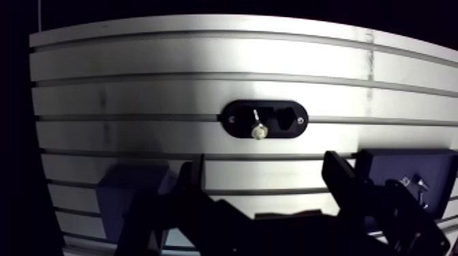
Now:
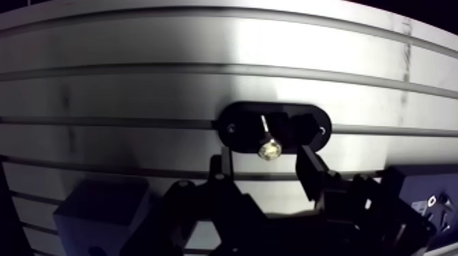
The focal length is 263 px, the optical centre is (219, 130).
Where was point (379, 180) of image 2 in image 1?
[354, 162]
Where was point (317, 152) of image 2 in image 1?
[297, 137]
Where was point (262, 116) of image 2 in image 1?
[254, 110]
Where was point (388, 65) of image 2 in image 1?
[354, 67]
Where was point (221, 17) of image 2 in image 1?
[223, 37]
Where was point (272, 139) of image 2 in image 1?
[260, 124]
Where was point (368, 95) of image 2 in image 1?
[338, 92]
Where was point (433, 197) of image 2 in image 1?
[406, 178]
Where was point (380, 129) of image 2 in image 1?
[351, 119]
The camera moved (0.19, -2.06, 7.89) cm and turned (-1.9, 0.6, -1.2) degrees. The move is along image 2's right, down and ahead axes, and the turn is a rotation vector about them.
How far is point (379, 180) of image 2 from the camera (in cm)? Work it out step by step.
In image 1: (354, 162)
Lens distortion: too large to triangulate
Depth ≈ 25.3 cm
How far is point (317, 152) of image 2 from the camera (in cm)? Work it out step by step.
In image 1: (297, 137)
Lens distortion: too large to triangulate
Depth ≈ 24.0 cm
